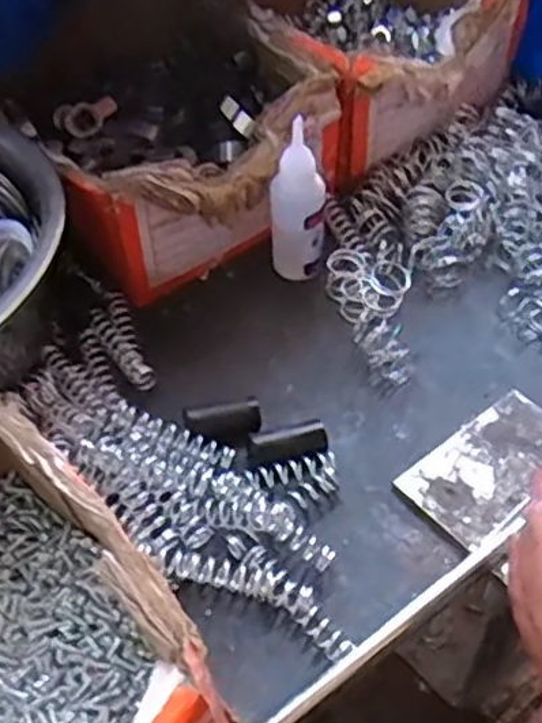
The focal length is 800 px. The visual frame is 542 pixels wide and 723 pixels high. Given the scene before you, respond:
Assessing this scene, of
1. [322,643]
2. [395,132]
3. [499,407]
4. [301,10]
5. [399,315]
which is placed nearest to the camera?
[322,643]

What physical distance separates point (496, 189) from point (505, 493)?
0.166 m

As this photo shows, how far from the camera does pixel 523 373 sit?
36.5 centimetres

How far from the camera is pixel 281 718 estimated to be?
26.4cm

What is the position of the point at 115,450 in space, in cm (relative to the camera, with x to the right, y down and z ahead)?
(-6.3, 3.6, 31.6)

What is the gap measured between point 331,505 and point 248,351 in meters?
0.093

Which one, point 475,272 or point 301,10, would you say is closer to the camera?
point 475,272

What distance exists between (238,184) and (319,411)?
110 millimetres

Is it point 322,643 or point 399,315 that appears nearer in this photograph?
point 322,643

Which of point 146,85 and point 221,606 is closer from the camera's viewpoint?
point 221,606

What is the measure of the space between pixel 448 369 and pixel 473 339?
0.022 meters

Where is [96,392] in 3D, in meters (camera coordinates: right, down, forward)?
(-0.077, 0.014, 0.349)

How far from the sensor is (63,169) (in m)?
0.348

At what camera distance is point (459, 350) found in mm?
374

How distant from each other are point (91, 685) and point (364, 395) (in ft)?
0.559

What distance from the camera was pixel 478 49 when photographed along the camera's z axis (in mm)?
425

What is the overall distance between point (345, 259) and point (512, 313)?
0.277 feet

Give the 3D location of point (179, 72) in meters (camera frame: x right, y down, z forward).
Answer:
(-0.051, -0.160, 0.454)

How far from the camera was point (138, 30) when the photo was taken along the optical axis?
445 mm

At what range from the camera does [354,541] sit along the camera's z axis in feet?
1.030

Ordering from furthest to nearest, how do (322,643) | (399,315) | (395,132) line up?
(395,132) > (399,315) > (322,643)

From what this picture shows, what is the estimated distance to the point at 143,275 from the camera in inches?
14.93

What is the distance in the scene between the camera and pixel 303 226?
375 mm
